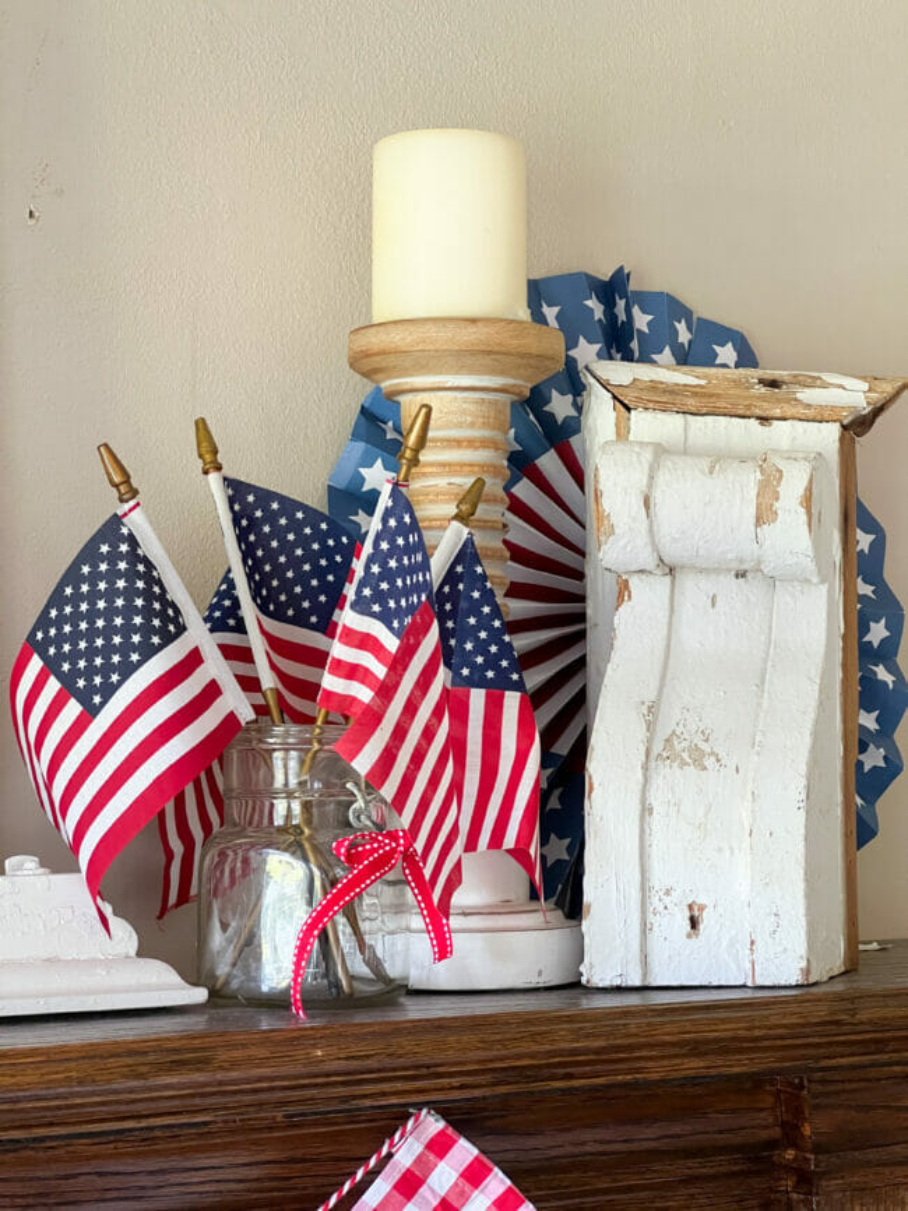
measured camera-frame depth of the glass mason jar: 116 cm
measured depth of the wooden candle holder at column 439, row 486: 125 cm
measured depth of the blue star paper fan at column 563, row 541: 140 cm
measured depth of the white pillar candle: 125 cm
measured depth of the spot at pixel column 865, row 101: 155 cm
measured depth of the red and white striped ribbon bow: 114 cm
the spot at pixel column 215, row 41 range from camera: 137 cm
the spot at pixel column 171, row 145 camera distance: 135 cm
